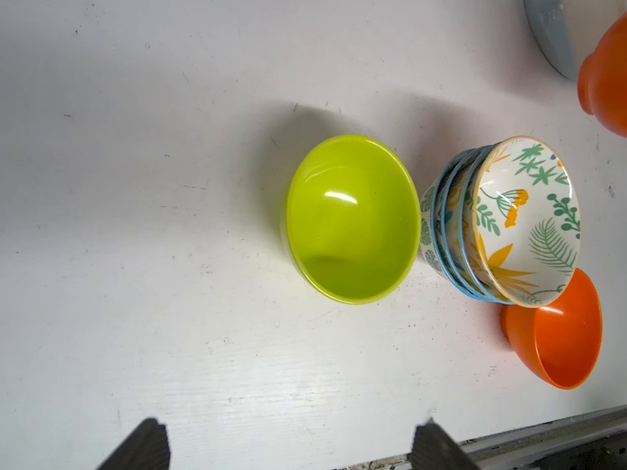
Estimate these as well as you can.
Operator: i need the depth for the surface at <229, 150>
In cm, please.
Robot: 25.6 centimeters
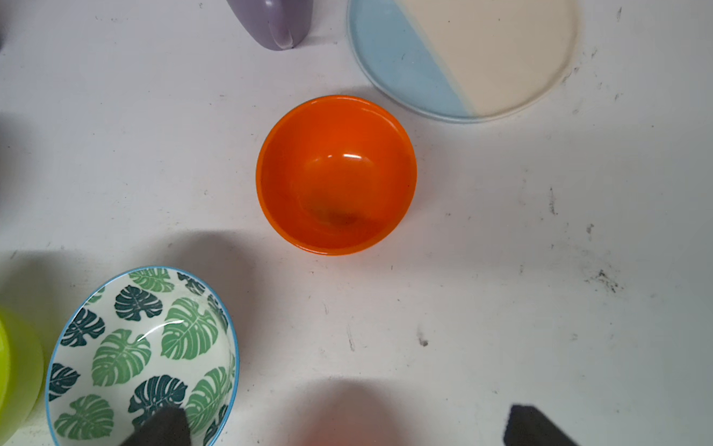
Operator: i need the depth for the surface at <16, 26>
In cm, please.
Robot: 35.4 centimeters
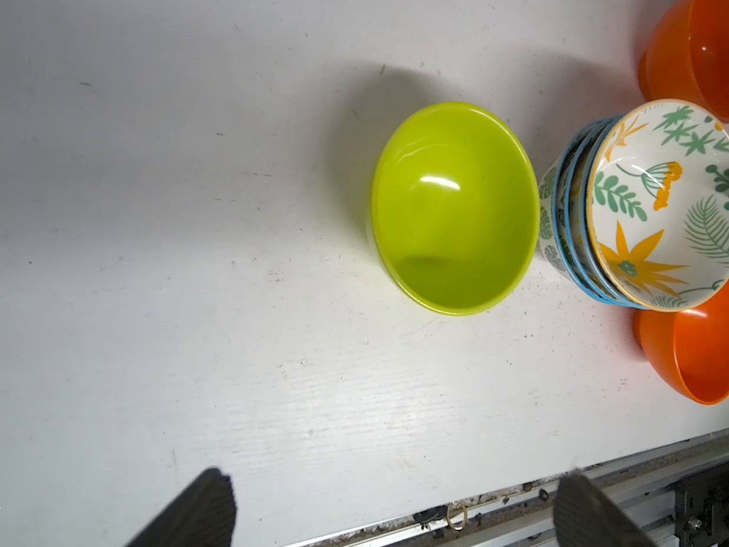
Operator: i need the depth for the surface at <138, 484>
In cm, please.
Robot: 22.1 centimeters
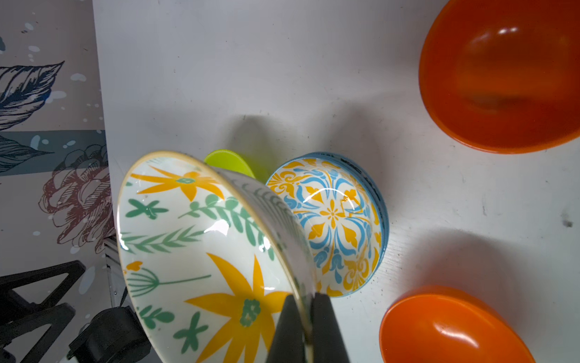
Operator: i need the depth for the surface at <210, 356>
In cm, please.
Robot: 13.7 centimeters
